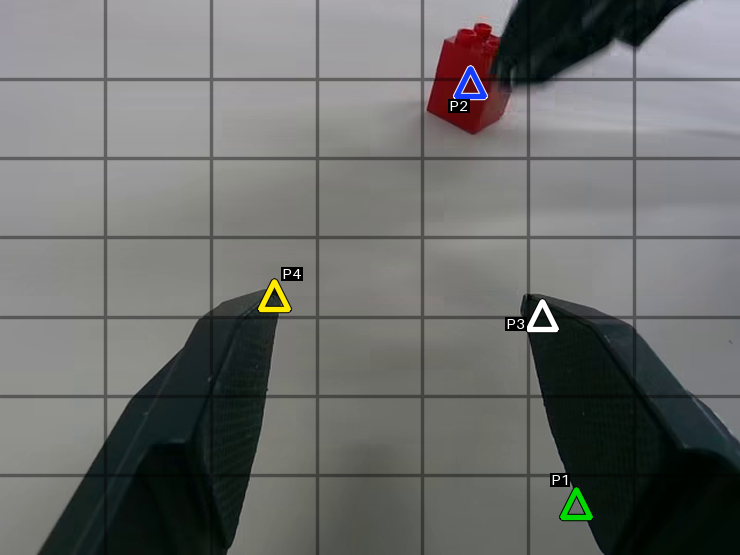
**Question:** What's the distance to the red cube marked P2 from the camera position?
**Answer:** 0.229 meters

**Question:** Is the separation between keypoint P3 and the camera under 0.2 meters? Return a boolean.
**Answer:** true

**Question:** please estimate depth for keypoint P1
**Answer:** 0.087 meters

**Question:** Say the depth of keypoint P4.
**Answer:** 0.096 meters

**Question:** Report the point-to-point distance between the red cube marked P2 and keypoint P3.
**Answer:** 0.175 meters

